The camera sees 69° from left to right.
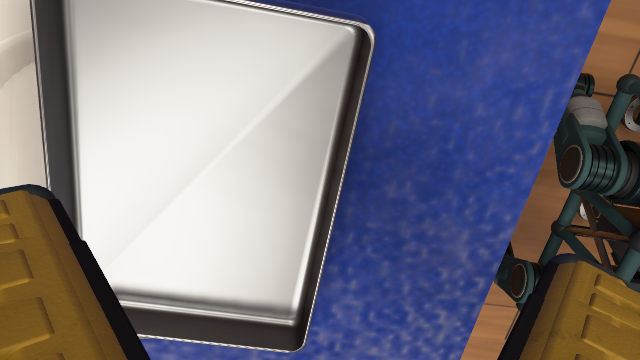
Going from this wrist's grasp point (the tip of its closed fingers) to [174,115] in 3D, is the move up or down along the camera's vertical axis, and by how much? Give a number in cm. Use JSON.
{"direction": "up", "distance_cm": 5.9}

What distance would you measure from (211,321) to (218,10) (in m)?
0.206

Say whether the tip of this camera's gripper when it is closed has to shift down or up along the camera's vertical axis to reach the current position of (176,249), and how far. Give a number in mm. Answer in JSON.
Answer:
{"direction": "down", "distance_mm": 23}

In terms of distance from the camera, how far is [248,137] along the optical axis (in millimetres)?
271

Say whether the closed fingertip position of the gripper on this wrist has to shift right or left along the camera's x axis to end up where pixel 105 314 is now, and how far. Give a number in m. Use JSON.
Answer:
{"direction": "left", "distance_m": 0.031}

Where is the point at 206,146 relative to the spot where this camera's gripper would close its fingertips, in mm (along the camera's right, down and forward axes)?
(-63, -42, 157)

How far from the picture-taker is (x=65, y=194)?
0.274 metres

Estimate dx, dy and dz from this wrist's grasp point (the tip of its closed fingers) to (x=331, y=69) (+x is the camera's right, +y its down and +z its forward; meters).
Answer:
(0.009, -0.083, 0.139)

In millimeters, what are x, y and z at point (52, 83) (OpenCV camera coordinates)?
(-137, -49, 239)

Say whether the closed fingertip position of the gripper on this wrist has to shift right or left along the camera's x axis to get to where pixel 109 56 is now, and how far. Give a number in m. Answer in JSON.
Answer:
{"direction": "left", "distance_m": 0.109}

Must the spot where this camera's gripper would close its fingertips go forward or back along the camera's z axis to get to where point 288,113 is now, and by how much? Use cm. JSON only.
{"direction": "forward", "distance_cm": 14.9}

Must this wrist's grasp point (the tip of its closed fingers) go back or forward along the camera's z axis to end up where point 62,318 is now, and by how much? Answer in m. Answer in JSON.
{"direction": "back", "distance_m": 0.046}

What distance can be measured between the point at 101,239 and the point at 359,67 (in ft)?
0.644

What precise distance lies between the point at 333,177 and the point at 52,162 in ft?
0.508

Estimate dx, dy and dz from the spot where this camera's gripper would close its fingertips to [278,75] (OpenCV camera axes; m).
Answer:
(-0.020, -0.080, 0.139)

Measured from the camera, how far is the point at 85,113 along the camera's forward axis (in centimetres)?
26.2

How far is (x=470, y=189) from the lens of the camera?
32.2 centimetres

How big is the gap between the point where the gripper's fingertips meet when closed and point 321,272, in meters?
0.174

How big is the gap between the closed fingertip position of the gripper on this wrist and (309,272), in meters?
0.204

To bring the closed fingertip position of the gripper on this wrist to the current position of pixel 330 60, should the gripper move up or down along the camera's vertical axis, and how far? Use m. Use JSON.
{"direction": "up", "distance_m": 0.087}
